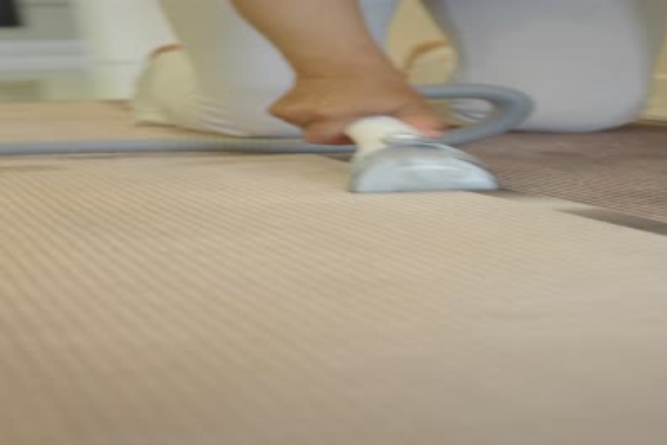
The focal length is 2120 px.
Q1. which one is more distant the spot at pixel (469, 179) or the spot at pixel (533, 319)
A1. the spot at pixel (469, 179)

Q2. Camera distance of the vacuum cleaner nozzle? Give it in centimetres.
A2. about 147 centimetres

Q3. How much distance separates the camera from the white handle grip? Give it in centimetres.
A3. about 149 centimetres

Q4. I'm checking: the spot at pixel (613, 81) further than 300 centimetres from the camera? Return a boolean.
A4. false

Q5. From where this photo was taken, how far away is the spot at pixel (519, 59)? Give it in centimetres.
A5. about 209 centimetres

